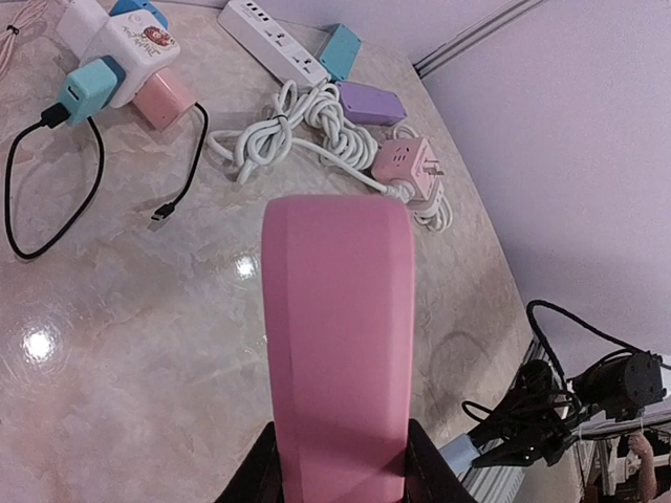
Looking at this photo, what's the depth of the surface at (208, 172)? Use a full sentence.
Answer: The surface at (208, 172) lies at roughly 0.322 meters from the camera.
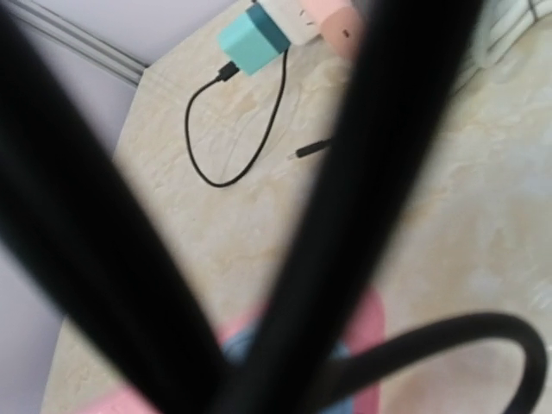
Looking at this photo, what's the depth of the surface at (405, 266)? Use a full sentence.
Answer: The surface at (405, 266) lies at roughly 0.226 meters from the camera.
